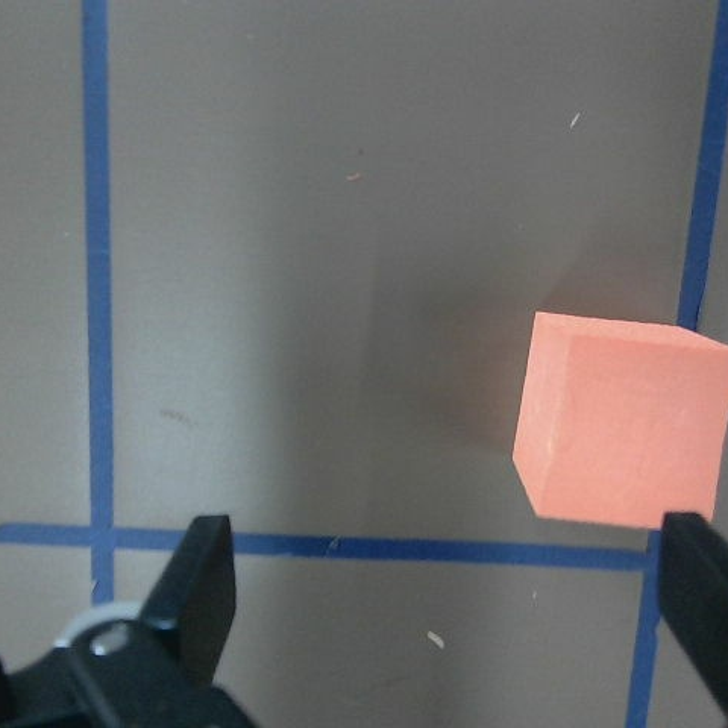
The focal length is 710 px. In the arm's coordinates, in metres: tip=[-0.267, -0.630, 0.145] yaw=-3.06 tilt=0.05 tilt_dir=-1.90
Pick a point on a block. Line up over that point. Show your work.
Block: at (628, 440)
Spot straight below the gripper: (422, 400)
Gap right in the image ≈ 0.066 m
Gap up in the image ≈ -0.002 m
Image right, in the arm's axes = (cos(yaw), sin(yaw)) = (cos(-3.06), sin(-3.06)) = (-0.997, -0.082)
Image up, in the arm's axes = (-sin(yaw), cos(yaw)) = (0.082, -0.997)
Move = gap right × image right + gap up × image up = 0.066 × (-0.997, -0.082) + (-0.002) × (0.082, -0.997) = (-0.066, -0.003) m
Goal = tip + move = (-0.267, -0.630) + (-0.066, -0.003) = (-0.333, -0.633) m
Length of the move = √((-0.066)² + (-0.003)²) = 0.066 m
Lined up already (within 0.02 m)? 0.066 ≥ 0.02, so no
